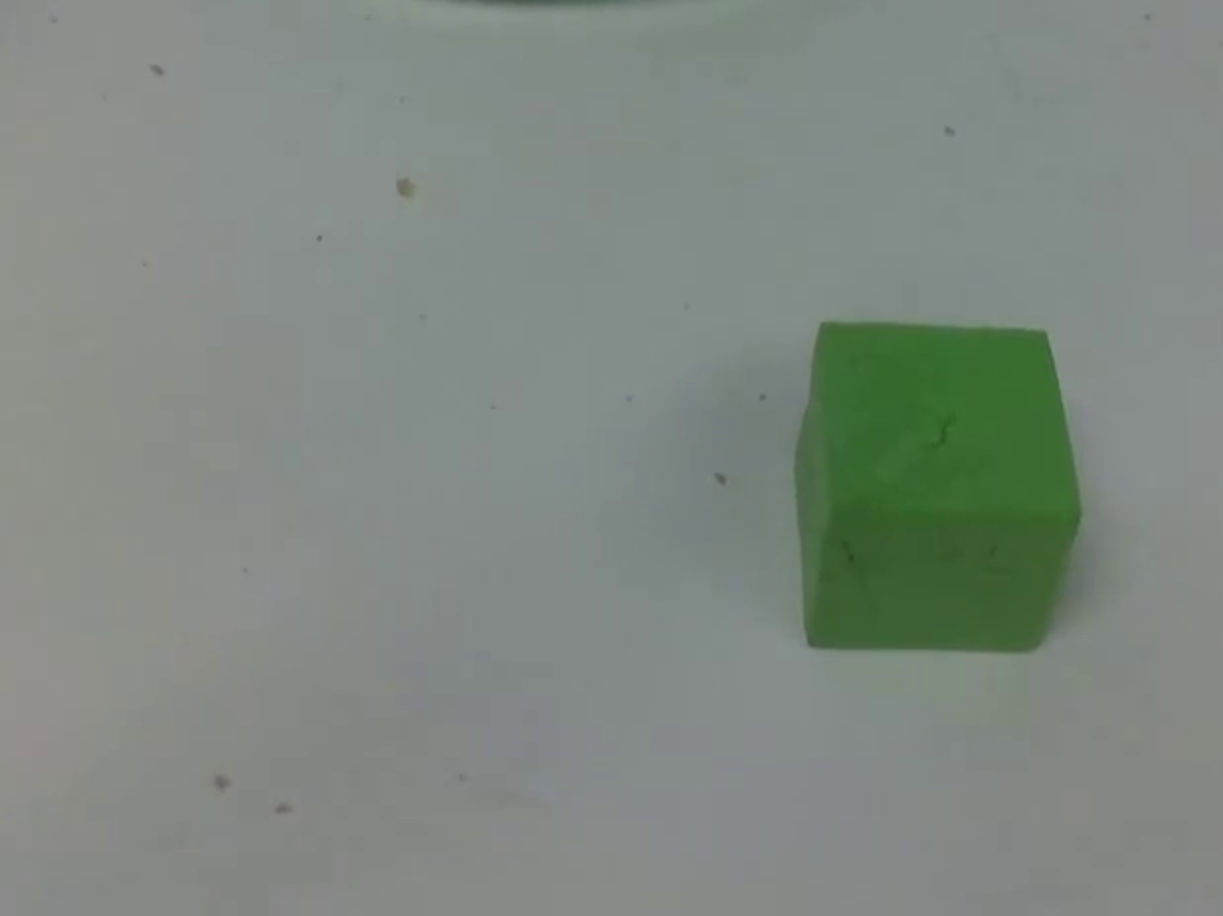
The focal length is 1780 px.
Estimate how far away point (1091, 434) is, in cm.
29.3
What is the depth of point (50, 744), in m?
0.238
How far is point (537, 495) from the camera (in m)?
0.273
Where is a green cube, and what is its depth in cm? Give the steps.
Pixel: (937, 483)
Endpoints: (935, 647), (940, 327)
Apparent span = √((940 − 935)² + (647 − 327)²) = 320 px
True span ≈ 4.6 cm
Depth = focal length × true span / apparent span = 1780 × 4.6 / 320 = 25.6 cm
